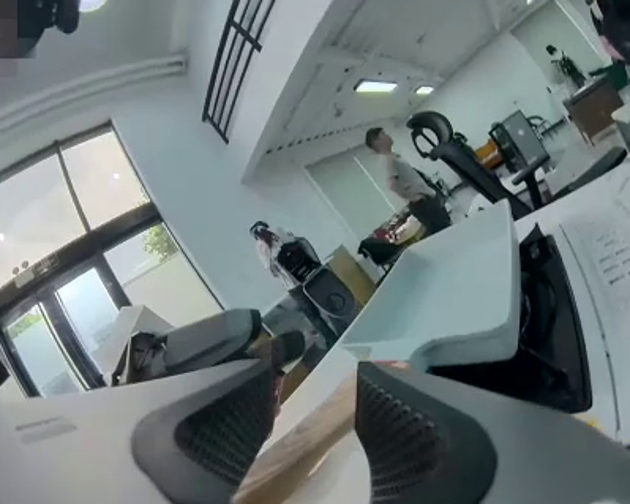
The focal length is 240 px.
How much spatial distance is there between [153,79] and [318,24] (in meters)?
3.19

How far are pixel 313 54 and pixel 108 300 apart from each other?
3379 mm

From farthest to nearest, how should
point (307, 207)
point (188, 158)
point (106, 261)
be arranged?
1. point (307, 207)
2. point (188, 158)
3. point (106, 261)

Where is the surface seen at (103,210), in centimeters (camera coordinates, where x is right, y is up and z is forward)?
(-272.4, 51.4, 244.0)

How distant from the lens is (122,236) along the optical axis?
8.170ft

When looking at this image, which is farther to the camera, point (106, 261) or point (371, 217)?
point (371, 217)

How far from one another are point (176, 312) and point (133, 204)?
5.027ft

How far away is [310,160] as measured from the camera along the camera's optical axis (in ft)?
13.29

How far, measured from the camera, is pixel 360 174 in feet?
15.39

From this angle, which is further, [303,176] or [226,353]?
[303,176]

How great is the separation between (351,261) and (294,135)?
2206 millimetres

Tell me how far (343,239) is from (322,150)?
179.0cm

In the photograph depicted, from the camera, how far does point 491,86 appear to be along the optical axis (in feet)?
12.29

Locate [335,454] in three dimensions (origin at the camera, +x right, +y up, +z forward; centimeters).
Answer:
(2.6, -25.4, 24.8)

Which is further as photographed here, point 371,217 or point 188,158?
point 371,217

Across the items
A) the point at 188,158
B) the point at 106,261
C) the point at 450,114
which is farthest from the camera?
the point at 450,114

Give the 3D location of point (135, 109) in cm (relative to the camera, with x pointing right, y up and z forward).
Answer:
(-274.7, 215.6, 277.3)

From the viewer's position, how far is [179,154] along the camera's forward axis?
296.3 cm

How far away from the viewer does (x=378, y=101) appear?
168.16 inches

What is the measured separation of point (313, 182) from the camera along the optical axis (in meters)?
3.92

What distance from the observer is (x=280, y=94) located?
203.7cm

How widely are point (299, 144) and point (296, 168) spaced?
557mm

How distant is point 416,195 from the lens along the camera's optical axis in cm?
190.8
